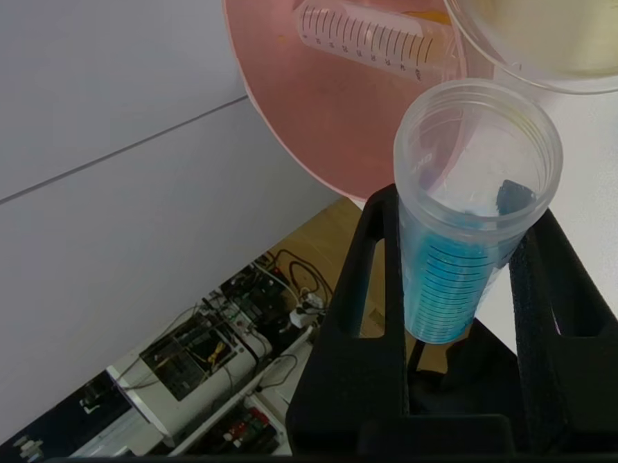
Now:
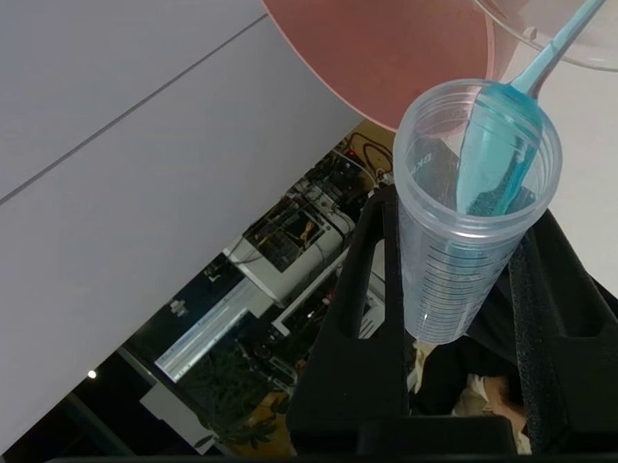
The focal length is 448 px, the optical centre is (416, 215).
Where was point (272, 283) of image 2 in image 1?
[165, 415]
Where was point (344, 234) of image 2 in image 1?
[259, 357]
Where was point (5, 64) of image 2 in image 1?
out of view
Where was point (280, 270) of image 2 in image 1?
[178, 398]
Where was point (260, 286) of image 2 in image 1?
[149, 418]
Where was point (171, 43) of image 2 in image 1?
[131, 113]
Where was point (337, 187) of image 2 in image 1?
[256, 306]
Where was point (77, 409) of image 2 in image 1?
out of view
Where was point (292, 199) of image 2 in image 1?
[204, 316]
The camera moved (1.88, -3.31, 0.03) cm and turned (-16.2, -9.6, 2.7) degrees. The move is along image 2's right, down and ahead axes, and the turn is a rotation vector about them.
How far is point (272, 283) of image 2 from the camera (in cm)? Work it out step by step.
Same point in image 1: (165, 415)
Lens distortion: small
With the camera's turn undone = (165, 415) rotated by (16.2, 9.6, -2.7) degrees = (276, 276)
Parallax in y = 276 - 283 = -7 px, too small to triangulate
Depth: about 262.5 cm
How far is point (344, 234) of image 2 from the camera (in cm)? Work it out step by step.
Same point in image 1: (259, 357)
Lens distortion: small
With the camera's turn undone = (259, 357) rotated by (16.2, 9.6, -2.7) degrees = (348, 228)
Parallax in y = 228 - 234 = -6 px, too small to triangulate
Depth: about 270.2 cm
